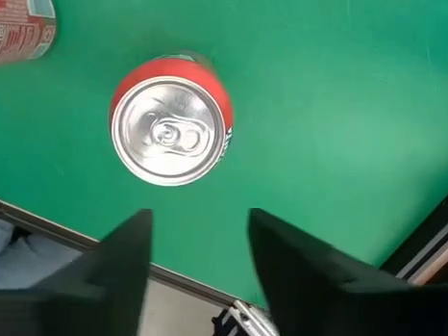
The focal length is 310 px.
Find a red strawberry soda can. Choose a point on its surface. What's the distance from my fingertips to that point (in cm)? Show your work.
Where the fingertips would meet: at (208, 223), depth ≈ 10.9 cm
Red strawberry soda can: at (172, 109), depth ≈ 14.5 cm
Forward = object depth - fingertip depth = 14.5 - 10.9 = 3.6 cm
Right of the fingertips ≈ -1.3 cm
Down from the fingertips ≈ -4.7 cm
Total distance = √(forward² + right² + down²) = √(3.6² + (-1.3)² + (-4.7)²) = 6.1 cm
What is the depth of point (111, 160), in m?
0.293
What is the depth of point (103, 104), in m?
0.271
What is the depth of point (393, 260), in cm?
30.7
